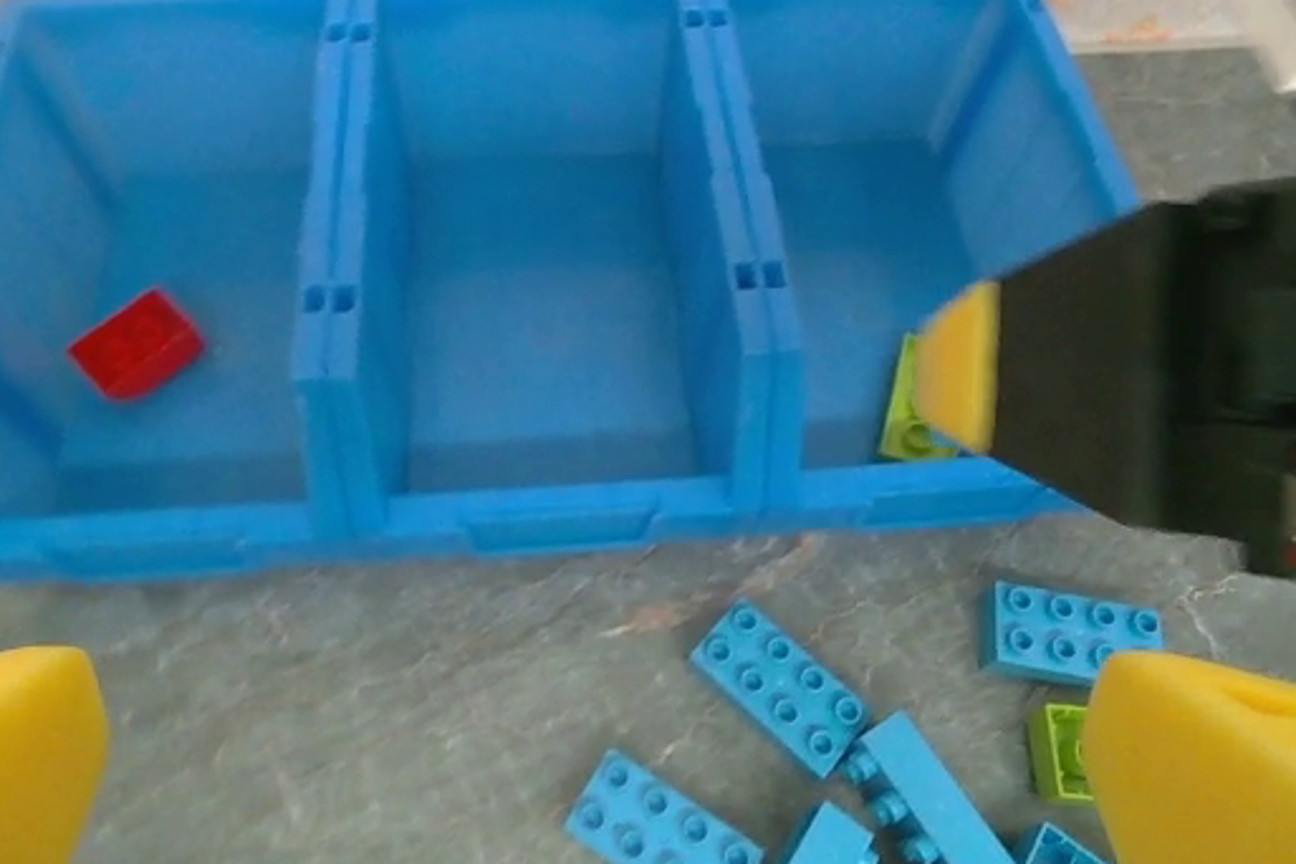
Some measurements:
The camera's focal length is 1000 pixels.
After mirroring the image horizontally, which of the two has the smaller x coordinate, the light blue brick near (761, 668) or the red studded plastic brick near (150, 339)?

The light blue brick

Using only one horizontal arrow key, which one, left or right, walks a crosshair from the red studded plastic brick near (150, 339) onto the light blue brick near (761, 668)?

Right

